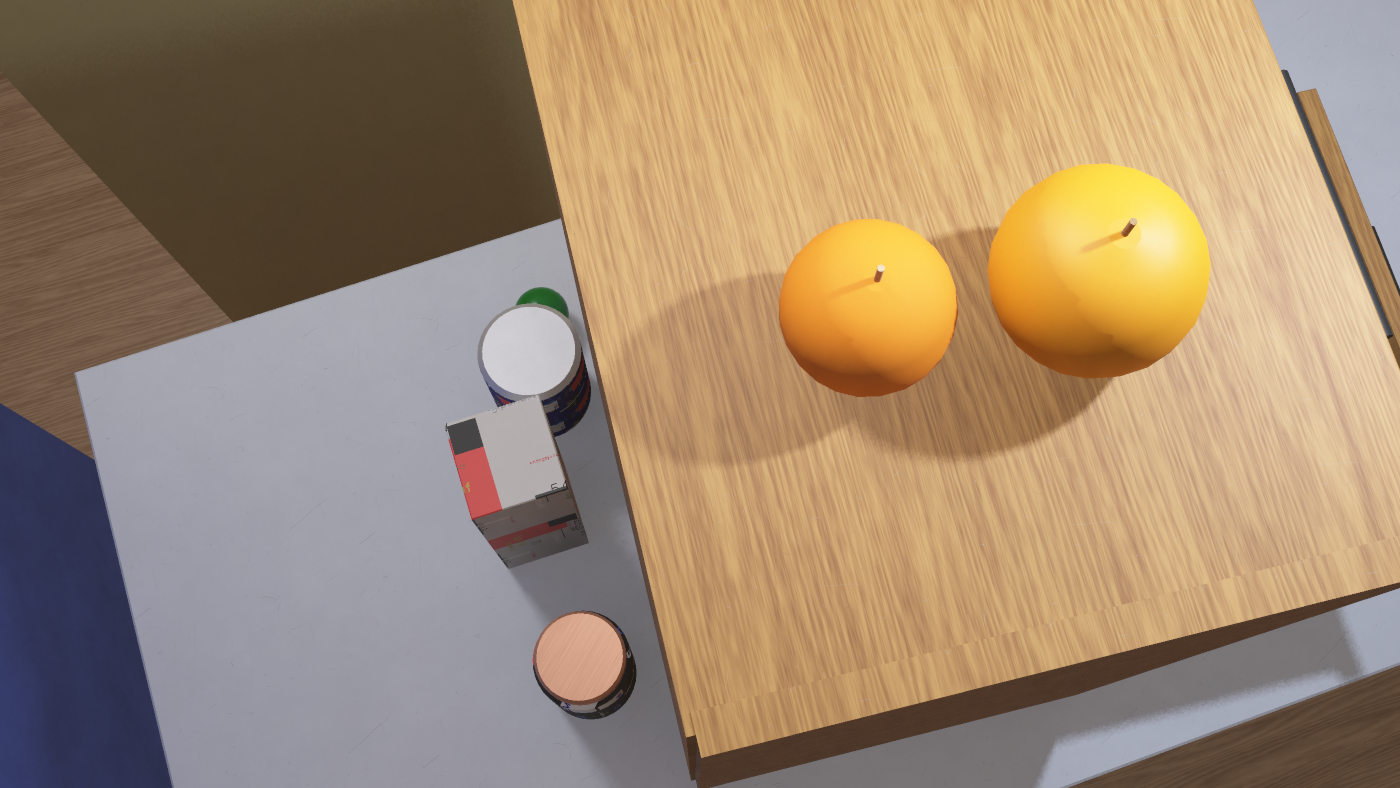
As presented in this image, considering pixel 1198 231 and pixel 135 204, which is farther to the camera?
pixel 135 204

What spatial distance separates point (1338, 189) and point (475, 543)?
0.646 meters

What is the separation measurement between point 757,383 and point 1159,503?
0.153 metres

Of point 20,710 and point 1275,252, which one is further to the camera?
point 20,710

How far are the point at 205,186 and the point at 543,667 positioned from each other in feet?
2.682

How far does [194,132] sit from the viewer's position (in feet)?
4.698

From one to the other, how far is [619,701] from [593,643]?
0.257ft

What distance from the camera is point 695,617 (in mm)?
516

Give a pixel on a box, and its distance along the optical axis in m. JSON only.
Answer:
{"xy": [516, 482], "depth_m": 0.923}

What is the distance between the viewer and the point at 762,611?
517 mm

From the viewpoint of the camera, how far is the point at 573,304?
45.54 inches

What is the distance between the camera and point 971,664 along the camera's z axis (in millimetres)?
511

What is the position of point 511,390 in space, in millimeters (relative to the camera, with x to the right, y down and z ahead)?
(-133, -2, 1022)

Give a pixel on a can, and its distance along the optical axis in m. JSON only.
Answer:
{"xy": [536, 363], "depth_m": 1.027}

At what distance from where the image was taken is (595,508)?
1110mm

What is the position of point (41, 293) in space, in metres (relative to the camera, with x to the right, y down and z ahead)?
(-0.879, -0.134, 1.937)

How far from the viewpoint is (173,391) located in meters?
1.135

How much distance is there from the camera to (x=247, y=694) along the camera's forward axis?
1.070 meters

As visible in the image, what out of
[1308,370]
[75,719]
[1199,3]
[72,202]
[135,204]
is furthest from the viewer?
[72,202]
